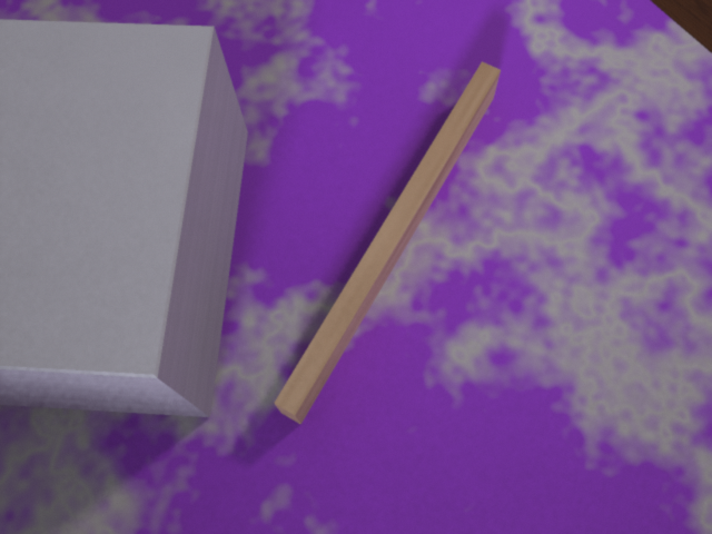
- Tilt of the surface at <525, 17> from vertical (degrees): 90
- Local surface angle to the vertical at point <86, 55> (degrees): 90
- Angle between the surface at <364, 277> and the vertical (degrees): 90
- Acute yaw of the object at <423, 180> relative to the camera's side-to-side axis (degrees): 60
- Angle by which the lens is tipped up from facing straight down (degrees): 21
